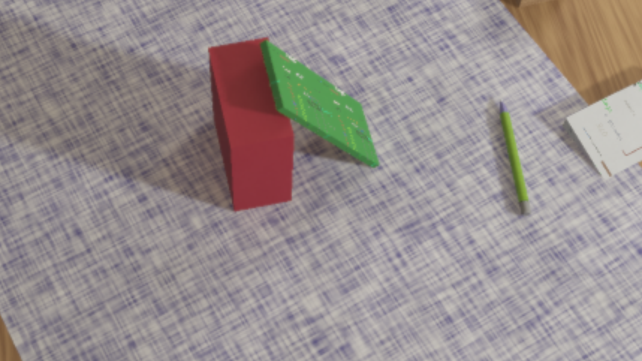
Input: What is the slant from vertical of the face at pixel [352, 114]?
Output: approx. 35 deg
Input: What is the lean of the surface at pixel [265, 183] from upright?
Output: approx. 0 deg
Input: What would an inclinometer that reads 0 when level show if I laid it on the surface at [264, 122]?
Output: approx. 0 deg
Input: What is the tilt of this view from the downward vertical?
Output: approx. 28 deg
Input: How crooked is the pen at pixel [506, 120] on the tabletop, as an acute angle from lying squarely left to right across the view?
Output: approx. 84 deg
